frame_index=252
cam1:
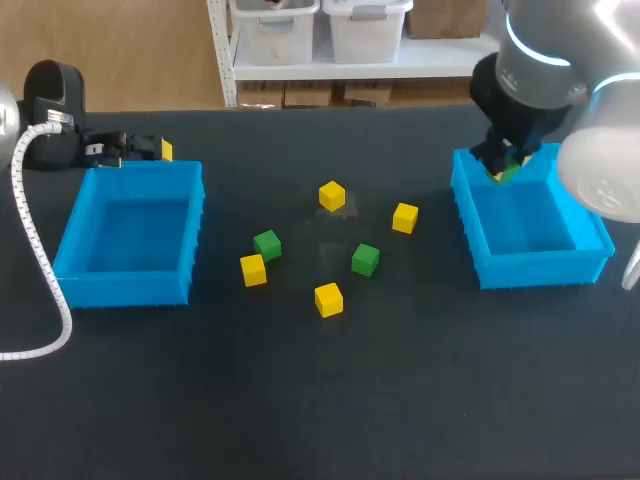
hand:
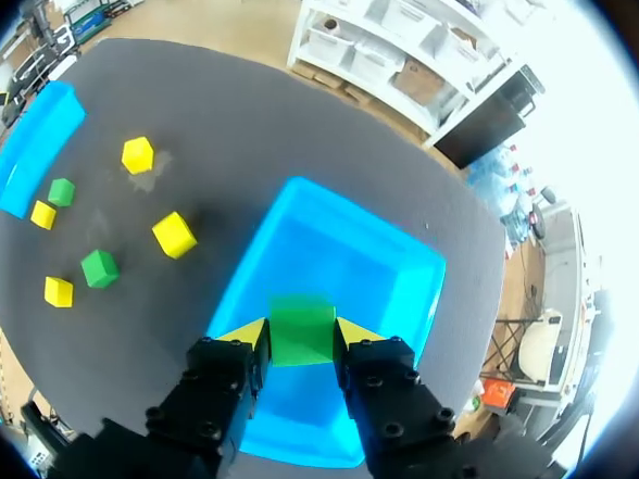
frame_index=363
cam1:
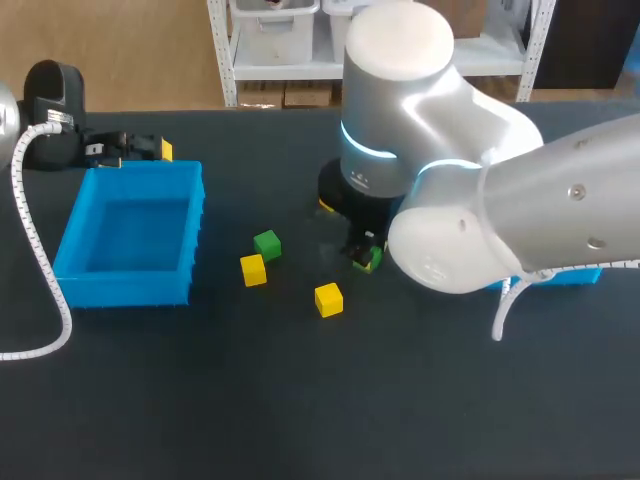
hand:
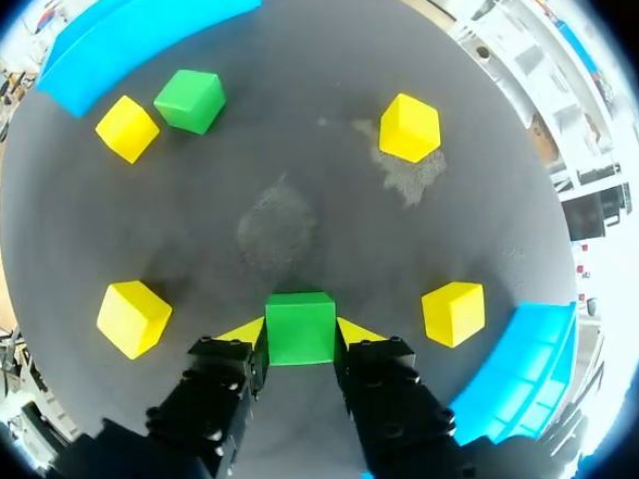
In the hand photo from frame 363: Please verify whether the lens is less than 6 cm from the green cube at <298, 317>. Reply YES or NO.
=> NO
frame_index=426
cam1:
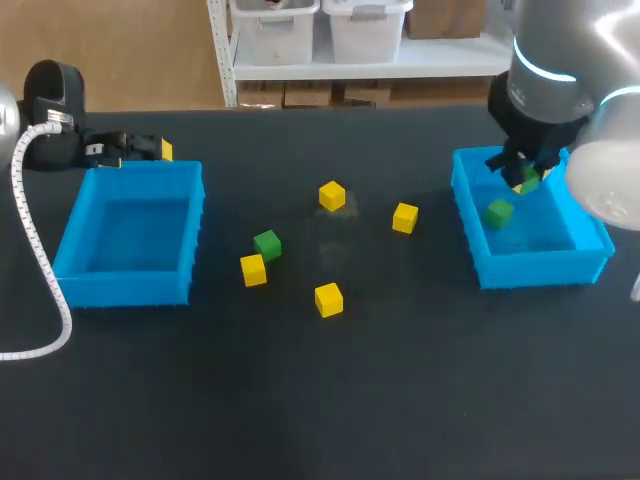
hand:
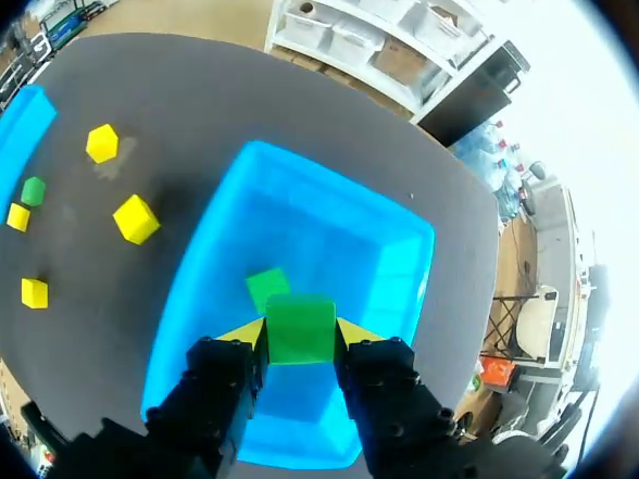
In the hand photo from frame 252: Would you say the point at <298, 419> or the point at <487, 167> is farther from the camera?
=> The point at <487, 167>
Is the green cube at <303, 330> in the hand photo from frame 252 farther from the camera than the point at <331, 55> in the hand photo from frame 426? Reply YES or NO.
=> NO
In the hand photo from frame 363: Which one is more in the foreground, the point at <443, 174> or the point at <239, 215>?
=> The point at <239, 215>
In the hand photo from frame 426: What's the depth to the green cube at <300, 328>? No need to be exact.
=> 10 cm
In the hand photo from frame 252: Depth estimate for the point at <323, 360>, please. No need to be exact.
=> 10 cm
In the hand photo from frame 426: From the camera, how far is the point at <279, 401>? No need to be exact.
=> 17 cm
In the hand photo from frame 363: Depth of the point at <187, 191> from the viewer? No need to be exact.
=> 11 cm
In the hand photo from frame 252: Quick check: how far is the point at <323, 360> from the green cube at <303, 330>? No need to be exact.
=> 2 cm
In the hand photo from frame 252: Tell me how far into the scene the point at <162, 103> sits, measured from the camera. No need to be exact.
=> 23 cm
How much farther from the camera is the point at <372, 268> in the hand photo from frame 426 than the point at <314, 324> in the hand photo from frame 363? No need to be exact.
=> 13 cm
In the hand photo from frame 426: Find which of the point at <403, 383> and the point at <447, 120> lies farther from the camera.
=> The point at <447, 120>
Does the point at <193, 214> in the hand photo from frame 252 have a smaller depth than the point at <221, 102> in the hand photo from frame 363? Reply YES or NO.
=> NO
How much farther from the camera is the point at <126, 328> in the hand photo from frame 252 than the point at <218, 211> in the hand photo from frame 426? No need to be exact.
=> 3 cm
